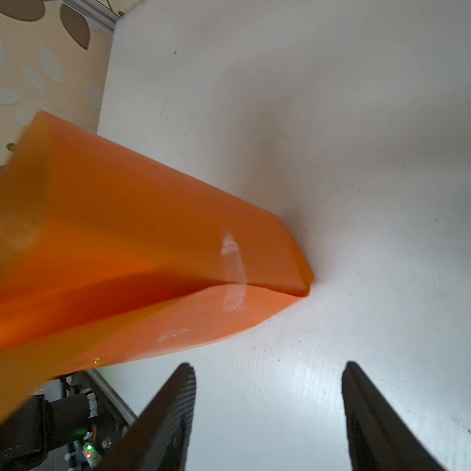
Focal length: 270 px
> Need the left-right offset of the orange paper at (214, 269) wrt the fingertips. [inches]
1.1 in left
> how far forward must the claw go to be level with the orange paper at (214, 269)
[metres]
0.065 m
